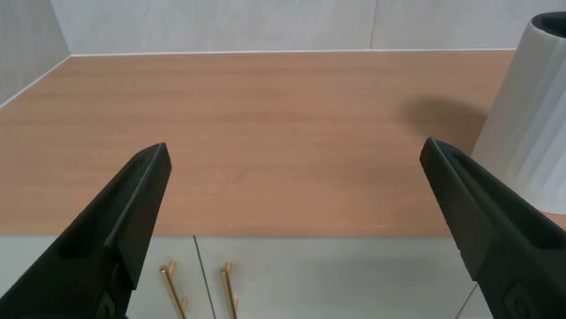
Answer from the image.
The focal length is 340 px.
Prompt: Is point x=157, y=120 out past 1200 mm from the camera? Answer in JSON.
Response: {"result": false}

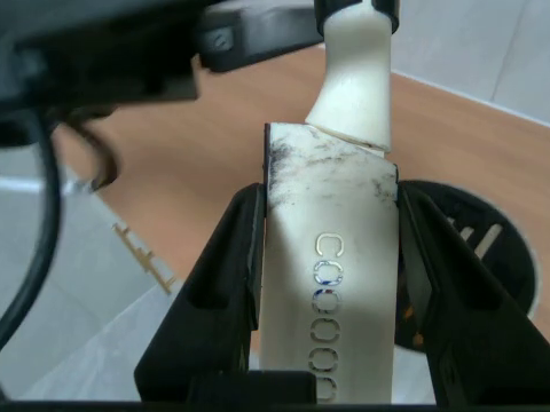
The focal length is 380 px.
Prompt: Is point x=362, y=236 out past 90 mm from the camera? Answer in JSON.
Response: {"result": true}

